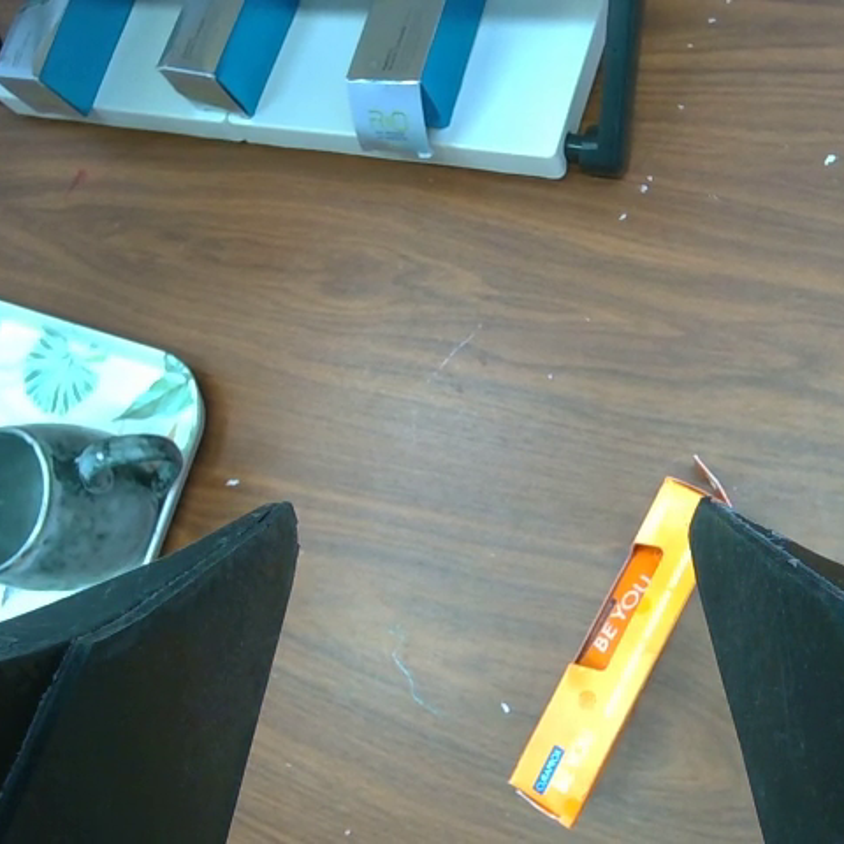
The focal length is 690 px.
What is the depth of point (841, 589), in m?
0.093
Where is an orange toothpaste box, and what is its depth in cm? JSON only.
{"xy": [560, 765], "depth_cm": 30.5}
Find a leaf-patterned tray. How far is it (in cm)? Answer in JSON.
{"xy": [0, 364], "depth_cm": 49.6}
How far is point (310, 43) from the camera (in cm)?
43.7
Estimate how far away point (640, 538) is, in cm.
31.2
